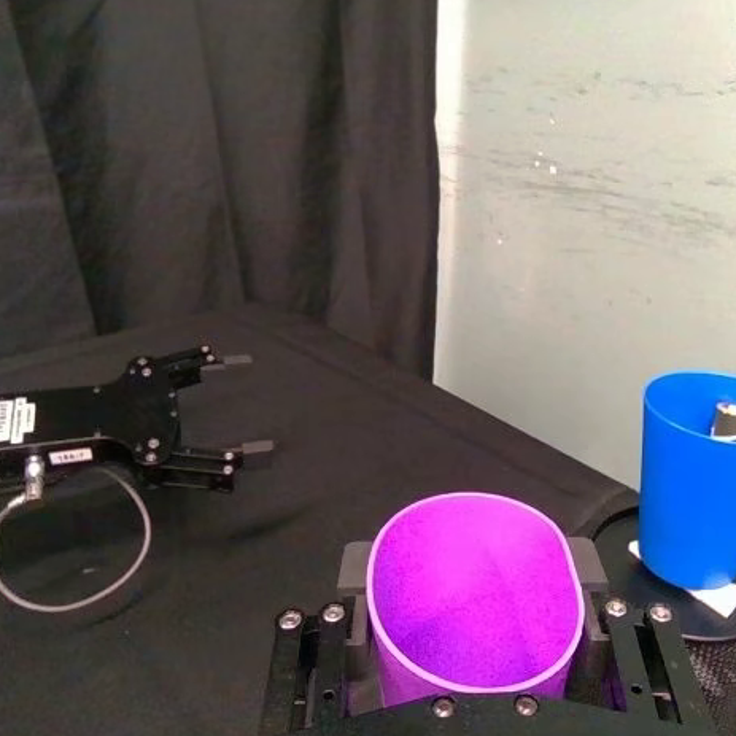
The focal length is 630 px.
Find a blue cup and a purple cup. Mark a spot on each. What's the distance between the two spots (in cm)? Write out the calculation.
Blue cup: pixel (720, 474), depth ~ 23.8 cm
Purple cup: pixel (472, 601), depth ~ 16.8 cm
Gap in the image plane ~ 10.3 cm
Depth gap = 23.8 - 16.8 = 7.0 cm
Total distance = sqrt(gap in the image plane**2 + depth gap**2) = sqrt(10.3**2 + 7.0**2) = 12.5 cm
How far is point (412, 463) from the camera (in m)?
0.54
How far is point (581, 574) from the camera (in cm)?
14.9
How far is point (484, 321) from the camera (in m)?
0.99
